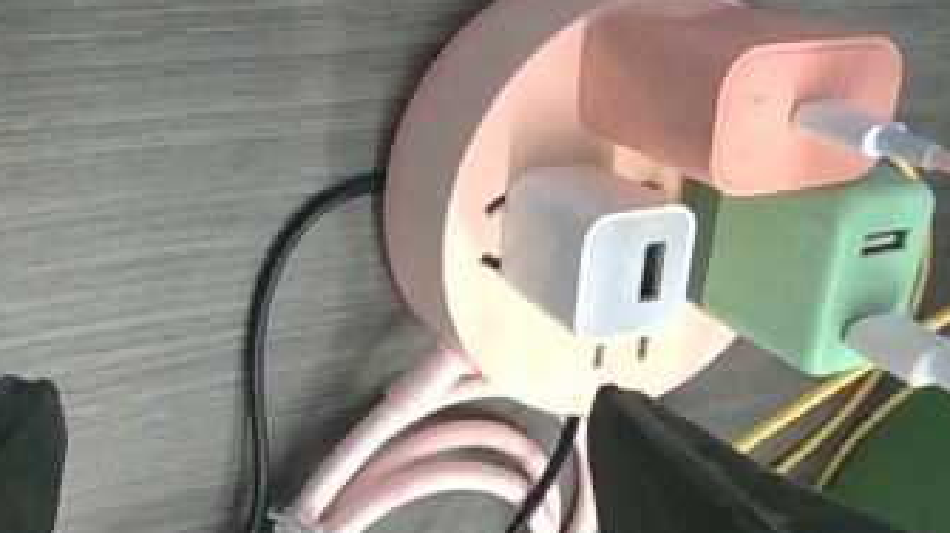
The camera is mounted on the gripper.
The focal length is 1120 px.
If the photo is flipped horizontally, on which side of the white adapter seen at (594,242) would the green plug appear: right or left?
left
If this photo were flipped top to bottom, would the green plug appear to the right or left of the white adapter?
right
